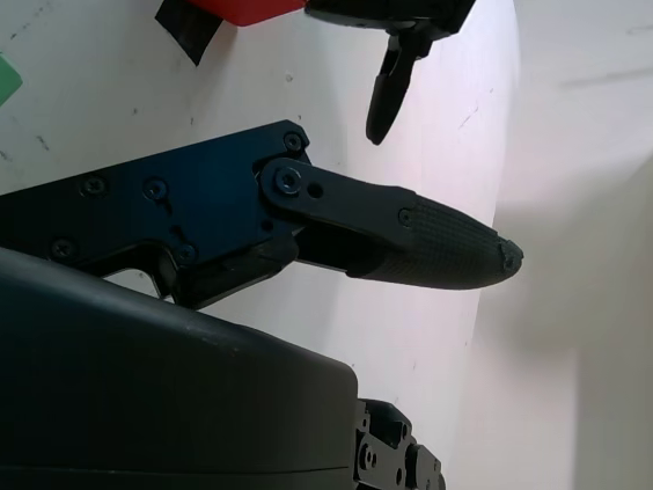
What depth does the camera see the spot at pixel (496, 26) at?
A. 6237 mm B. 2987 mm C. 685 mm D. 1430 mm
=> C
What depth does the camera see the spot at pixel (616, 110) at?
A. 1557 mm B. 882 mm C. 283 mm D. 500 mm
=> B
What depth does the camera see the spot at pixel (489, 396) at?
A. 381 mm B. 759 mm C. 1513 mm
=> B
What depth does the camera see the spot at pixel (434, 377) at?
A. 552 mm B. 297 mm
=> A
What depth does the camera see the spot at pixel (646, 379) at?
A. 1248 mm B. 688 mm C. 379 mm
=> B
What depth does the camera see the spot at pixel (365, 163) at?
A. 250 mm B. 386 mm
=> B
